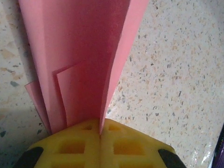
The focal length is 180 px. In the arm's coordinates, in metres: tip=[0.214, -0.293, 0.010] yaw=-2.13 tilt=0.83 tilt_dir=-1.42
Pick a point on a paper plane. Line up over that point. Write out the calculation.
Paper plane: at (87, 39)
Spot straight below the gripper: (95, 127)
Gap right in the image ≈ -0.006 m
Gap up in the image ≈ 0.046 m
Image right, in the arm's axes = (cos(yaw), sin(yaw)) = (cos(-2.13), sin(-2.13)) = (-0.531, -0.848)
Image up, in the arm's axes = (-sin(yaw), cos(yaw)) = (0.848, -0.531)
Move = gap right · image right + gap up · image up = -0.006 · (-0.531, -0.848) + 0.046 · (0.848, -0.531) = (0.042, -0.019) m
New position = tip + move = (0.214, -0.293) + (0.042, -0.019) = (0.256, -0.312) m
Distance to move = √(0.042² + (-0.019)²) = 0.046 m
Lined up to begin with (within 0.02 m)? 0.046 ≥ 0.02, so no
